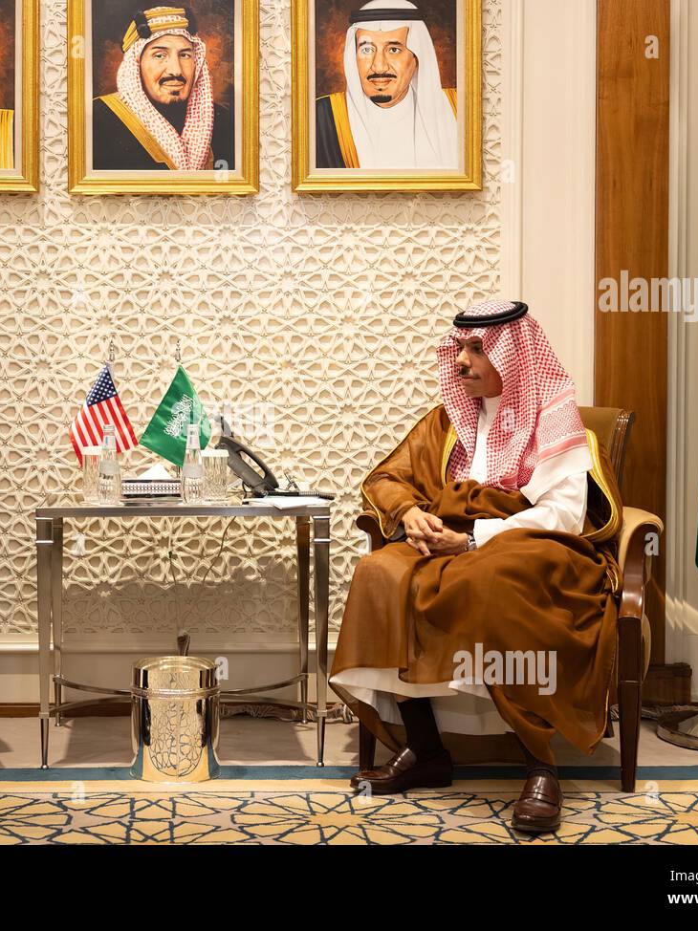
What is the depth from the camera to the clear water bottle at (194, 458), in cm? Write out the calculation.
Edges: (192, 423), (192, 504)
Physical size across the line of sight ≈ 25.5 cm
Size in pixels = 504 − 423 = 81 px
Focal length ≈ 1140 px
Distance from the camera = focal length × physical size ÷ size in pixels = 1140 × 25.5 ÷ 81 = 358.9 cm
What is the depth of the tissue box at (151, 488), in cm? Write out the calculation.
Edges: (122, 489), (180, 489)
Physical size across the line of sight ≈ 18.7 cm
Size in pixels = 180 − 122 = 58 px
Distance from the camera = focal length × physical size ÷ size in pixels = 1140 × 18.7 ÷ 58 = 367.6 cm
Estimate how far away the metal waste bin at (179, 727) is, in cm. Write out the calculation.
Edges: (174, 655), (174, 782)
Physical size across the line of sight ≈ 36.9 cm
Size in pixels = 782 − 655 = 127 px
Distance from the camera = focal length × physical size ÷ size in pixels = 1140 × 36.9 ÷ 127 = 331.2 cm
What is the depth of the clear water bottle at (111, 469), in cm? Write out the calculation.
Edges: (110, 425), (109, 505)
Physical size across the line of sight ≈ 25.0 cm
Size in pixels = √((110 − 109)² + (505 − 425)²) = 80 px
Distance from the camera = focal length × physical size ÷ size in pixels = 1140 × 25.0 ÷ 80 = 356.2 cm
